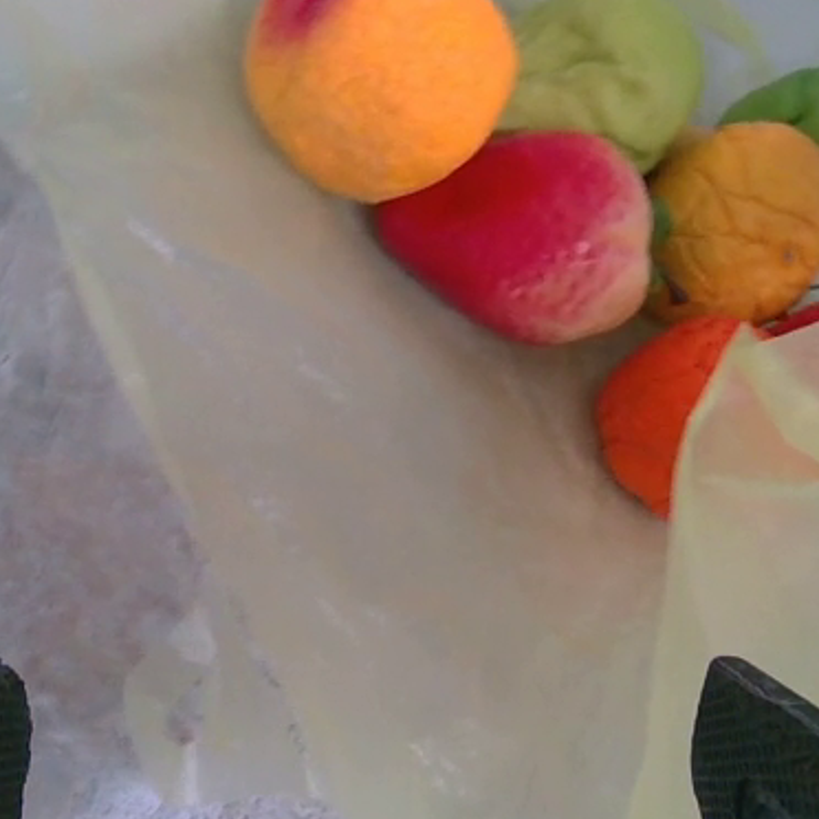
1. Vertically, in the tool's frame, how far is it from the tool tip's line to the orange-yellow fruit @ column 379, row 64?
up 5.3 centimeters
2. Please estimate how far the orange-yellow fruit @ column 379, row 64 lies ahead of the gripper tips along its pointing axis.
about 14.0 centimeters
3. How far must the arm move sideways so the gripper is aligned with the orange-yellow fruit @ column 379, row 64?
right 0.5 centimeters
